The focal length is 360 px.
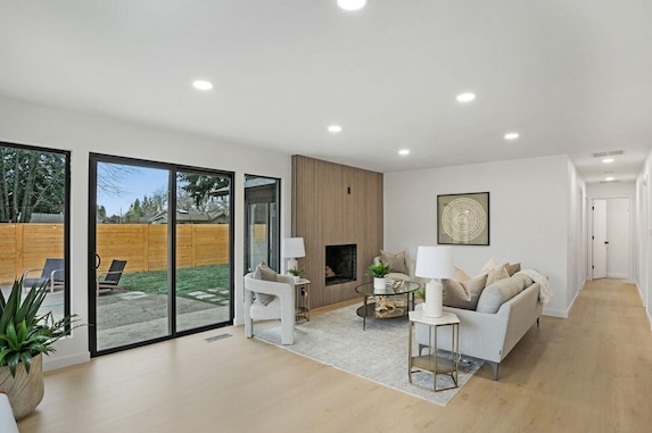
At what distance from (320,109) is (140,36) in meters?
1.75

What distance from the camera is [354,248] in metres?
6.97

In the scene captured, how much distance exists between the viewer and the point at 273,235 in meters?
5.61

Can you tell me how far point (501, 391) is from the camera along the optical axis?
121 inches

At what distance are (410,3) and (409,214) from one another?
573cm

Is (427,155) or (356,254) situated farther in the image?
(356,254)

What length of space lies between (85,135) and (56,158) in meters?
0.36

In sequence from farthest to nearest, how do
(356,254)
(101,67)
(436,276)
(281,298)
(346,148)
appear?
(356,254) > (346,148) > (281,298) > (436,276) > (101,67)

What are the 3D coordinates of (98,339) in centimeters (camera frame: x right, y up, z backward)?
(-245, -132, -378)

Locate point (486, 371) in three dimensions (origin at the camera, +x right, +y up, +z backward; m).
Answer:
(1.53, -1.49, -3.51)

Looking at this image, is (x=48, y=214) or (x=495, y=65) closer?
(x=495, y=65)

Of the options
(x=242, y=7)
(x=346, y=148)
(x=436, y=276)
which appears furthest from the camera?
(x=346, y=148)

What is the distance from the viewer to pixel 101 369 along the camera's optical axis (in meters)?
3.38

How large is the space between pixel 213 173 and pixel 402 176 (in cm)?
407

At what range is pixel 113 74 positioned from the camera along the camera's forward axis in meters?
2.66

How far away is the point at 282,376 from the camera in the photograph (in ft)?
10.8

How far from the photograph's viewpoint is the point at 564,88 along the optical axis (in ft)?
9.90

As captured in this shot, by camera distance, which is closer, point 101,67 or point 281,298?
point 101,67

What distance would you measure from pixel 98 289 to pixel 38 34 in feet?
8.43

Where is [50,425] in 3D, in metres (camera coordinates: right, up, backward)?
(-1.94, -1.47, -2.44)

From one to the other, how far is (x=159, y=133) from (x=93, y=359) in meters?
2.56

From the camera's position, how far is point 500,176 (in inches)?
247

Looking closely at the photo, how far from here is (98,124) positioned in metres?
3.69
